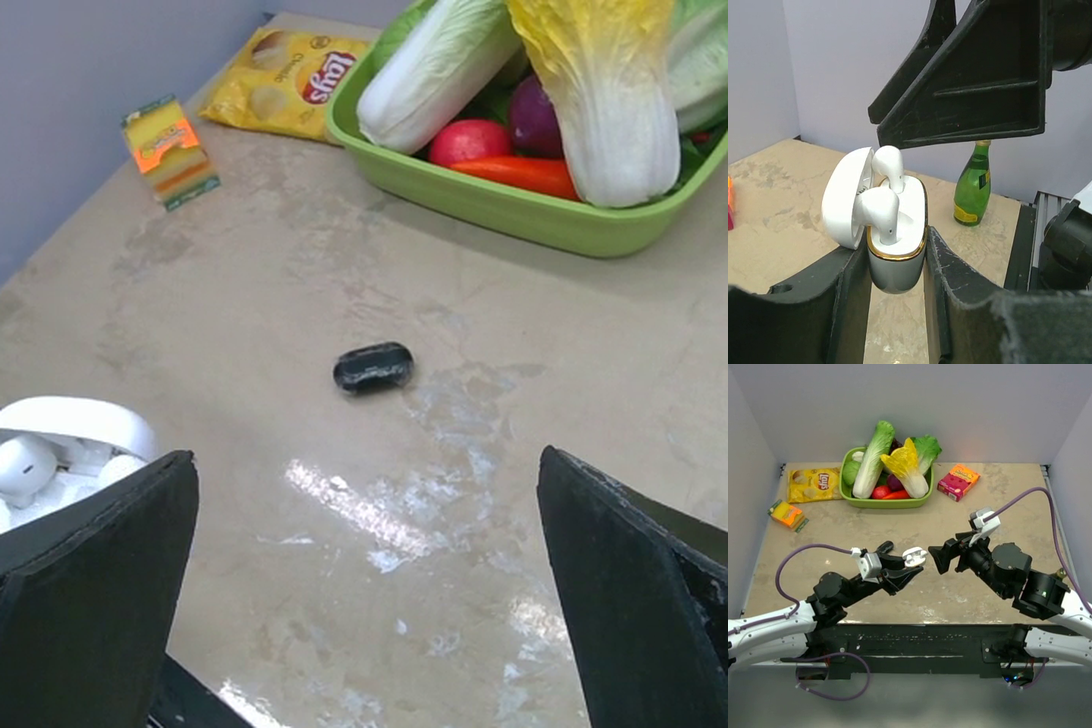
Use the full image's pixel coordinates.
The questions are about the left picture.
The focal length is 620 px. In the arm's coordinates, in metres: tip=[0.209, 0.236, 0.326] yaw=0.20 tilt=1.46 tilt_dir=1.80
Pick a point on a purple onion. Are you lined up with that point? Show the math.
Purple onion: at (536, 114)
Spot straight below the gripper: (476, 670)
Error right in the image ~ 0.093 m
Error up in the image ~ 0.392 m
Image right, in the arm's axes = (cos(yaw), sin(yaw)) = (cos(0.20), sin(0.20)) = (0.980, 0.199)
Image up, in the arm's axes = (-sin(yaw), cos(yaw)) = (-0.199, 0.980)
Move = error right * image right + error up * image up = 0.093 * (0.980, 0.199) + 0.392 * (-0.199, 0.980) = (0.013, 0.403) m
Goal = tip + move = (0.209, 0.236) + (0.013, 0.403) = (0.222, 0.639) m
Distance to move = sqrt(0.013**2 + 0.403**2) = 0.403 m
Lined up (within 0.02 m)? 0.403 >= 0.02, so no
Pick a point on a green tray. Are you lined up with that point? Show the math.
Green tray: at (564, 237)
Spot straight below the gripper: (476, 670)
Error right in the image ~ 0.106 m
Error up in the image ~ 0.328 m
Image right, in the arm's axes = (cos(yaw), sin(yaw)) = (cos(0.20), sin(0.20)) = (0.980, 0.199)
Image up, in the arm's axes = (-sin(yaw), cos(yaw)) = (-0.199, 0.980)
Move = error right * image right + error up * image up = 0.106 * (0.980, 0.199) + 0.328 * (-0.199, 0.980) = (0.039, 0.343) m
Goal = tip + move = (0.209, 0.236) + (0.039, 0.343) = (0.248, 0.579) m
Distance to move = sqrt(0.039**2 + 0.343**2) = 0.345 m
Lined up (within 0.02 m)? 0.345 >= 0.02, so no
